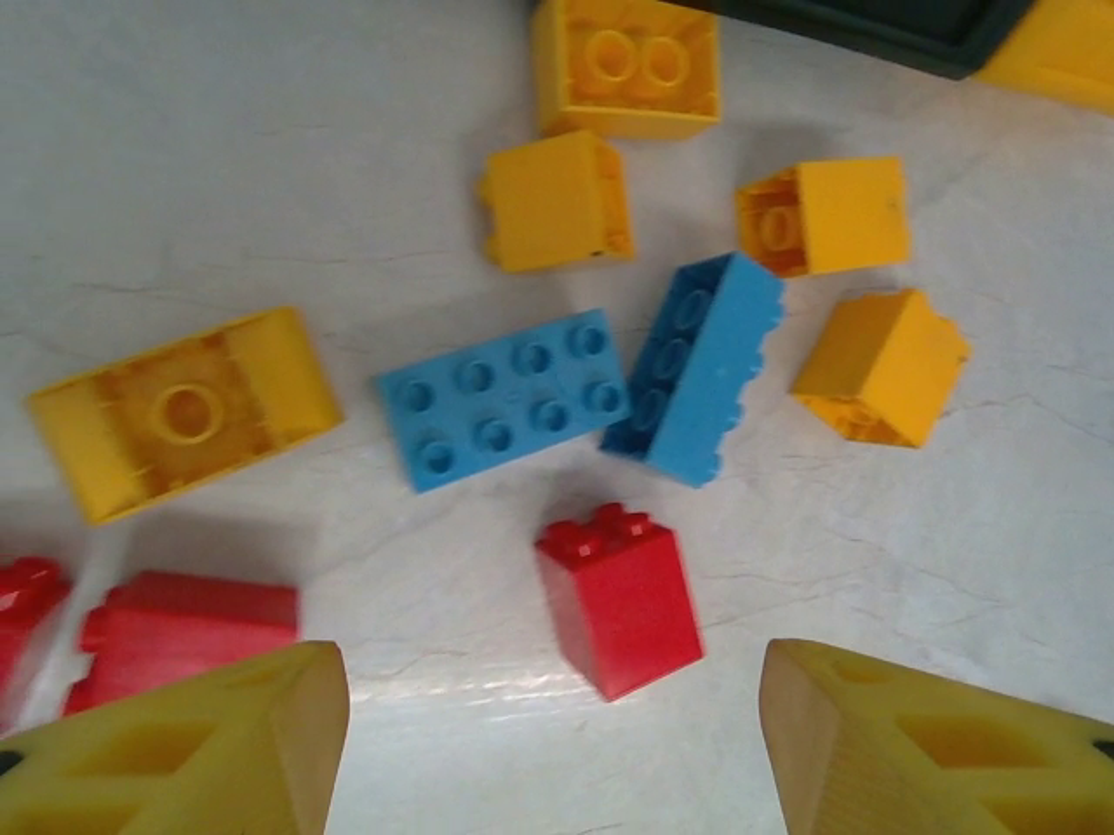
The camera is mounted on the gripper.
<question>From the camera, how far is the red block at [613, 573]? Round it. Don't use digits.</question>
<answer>eighteen centimetres</answer>
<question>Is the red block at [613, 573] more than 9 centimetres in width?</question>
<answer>no</answer>
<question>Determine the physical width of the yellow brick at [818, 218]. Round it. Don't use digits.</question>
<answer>three centimetres</answer>
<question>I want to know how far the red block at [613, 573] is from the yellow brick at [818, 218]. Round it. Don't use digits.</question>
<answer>twelve centimetres</answer>
